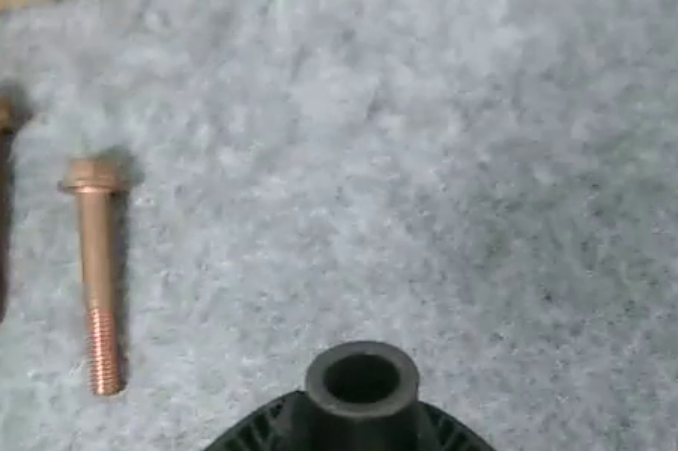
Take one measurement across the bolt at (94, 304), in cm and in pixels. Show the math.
True span ≈ 7.3 cm
Endpoints: (94, 160), (94, 393)
Span in pixels = 393 - 160 = 233 px
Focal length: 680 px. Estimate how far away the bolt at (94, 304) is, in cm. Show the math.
Depth = focal length · true span / span in pixels = 680 · 7.3 / 233 = 21.3 cm
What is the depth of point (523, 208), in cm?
21.5
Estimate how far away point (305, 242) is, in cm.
22.0
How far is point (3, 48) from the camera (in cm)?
23.3
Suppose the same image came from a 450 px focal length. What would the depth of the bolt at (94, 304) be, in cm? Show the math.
Depth = focal length · true span / span in pixels = 450 · 7.3 / 233 = 14.1 cm
